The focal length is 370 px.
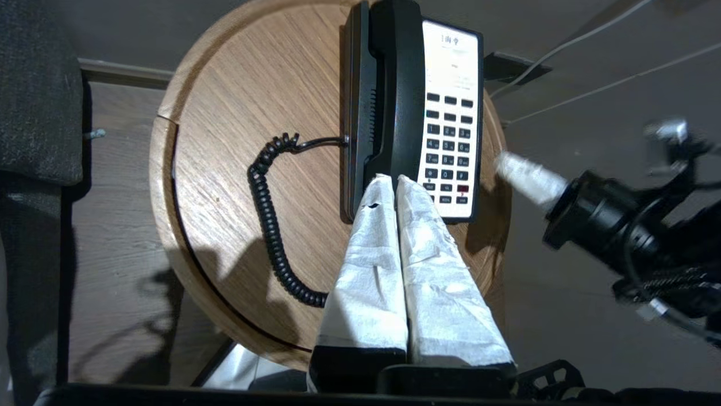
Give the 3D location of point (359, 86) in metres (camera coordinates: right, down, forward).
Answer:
(0.001, -0.109, 0.358)

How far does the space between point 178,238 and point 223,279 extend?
0.054 metres

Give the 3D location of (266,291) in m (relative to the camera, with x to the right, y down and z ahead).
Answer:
(-0.089, 0.086, 0.363)

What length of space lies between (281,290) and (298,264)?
0.030m

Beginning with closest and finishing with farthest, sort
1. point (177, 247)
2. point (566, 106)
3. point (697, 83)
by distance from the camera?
point (177, 247)
point (697, 83)
point (566, 106)

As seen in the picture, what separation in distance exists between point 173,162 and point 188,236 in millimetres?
67

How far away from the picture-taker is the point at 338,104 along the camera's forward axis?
41.0 cm

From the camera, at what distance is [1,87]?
0.432 m

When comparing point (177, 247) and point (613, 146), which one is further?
point (613, 146)

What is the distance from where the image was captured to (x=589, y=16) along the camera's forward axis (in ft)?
2.244

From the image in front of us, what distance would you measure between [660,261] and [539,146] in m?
0.833

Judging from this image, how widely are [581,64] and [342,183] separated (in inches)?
30.07

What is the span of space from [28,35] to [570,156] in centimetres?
111.9

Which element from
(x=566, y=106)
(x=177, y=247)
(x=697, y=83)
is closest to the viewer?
(x=177, y=247)

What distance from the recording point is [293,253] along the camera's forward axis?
0.376 meters

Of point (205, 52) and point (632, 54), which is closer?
point (205, 52)

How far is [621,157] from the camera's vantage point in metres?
0.882

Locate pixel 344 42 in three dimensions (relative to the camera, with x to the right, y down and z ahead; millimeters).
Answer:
(-15, -172, 407)

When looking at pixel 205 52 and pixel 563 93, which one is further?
pixel 563 93

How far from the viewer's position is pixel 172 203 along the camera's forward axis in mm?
330

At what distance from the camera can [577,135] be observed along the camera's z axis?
983 millimetres

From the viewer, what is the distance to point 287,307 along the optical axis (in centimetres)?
37.1

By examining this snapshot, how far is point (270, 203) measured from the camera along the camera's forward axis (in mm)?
355
